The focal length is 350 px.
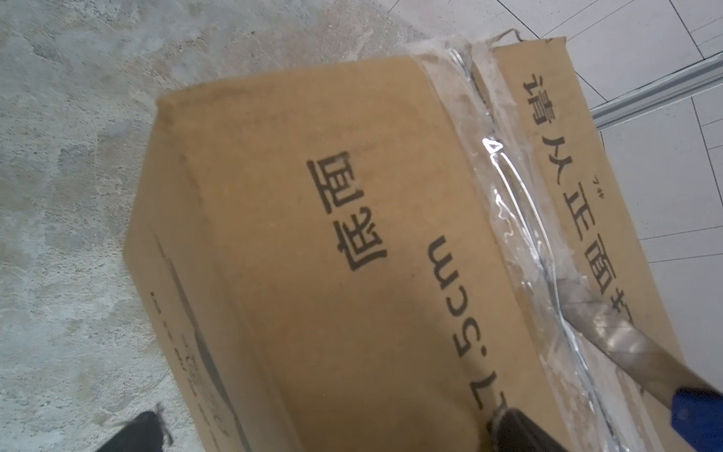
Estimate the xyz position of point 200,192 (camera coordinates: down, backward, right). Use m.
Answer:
(-0.006, -0.064, -0.031)

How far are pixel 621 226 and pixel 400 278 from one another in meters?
0.156

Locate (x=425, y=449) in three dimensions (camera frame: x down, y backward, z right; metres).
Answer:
(0.046, -0.077, 0.014)

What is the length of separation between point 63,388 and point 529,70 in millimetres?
275

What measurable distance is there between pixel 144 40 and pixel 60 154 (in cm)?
9.9

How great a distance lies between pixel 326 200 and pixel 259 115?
23mm

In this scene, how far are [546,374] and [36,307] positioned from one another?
0.239 m

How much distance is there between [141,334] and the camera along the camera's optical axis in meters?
0.199

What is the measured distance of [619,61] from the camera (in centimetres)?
58.3

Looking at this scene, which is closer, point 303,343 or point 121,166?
point 303,343

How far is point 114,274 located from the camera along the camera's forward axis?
196mm

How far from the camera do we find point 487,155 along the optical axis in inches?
4.78

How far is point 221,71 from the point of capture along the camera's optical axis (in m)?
0.271

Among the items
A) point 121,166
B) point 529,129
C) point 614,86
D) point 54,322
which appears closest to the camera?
point 529,129

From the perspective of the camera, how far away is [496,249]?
0.362 feet

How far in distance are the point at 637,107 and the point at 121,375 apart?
812 millimetres

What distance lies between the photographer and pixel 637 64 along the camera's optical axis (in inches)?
23.25

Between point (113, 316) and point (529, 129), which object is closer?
point (529, 129)

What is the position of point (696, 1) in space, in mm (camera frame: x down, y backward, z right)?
(-264, -486, 417)

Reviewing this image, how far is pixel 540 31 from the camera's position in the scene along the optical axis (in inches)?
20.43

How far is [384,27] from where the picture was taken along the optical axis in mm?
422

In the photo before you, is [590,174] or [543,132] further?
[590,174]

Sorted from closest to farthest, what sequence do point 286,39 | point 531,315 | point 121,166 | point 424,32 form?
1. point 531,315
2. point 121,166
3. point 286,39
4. point 424,32
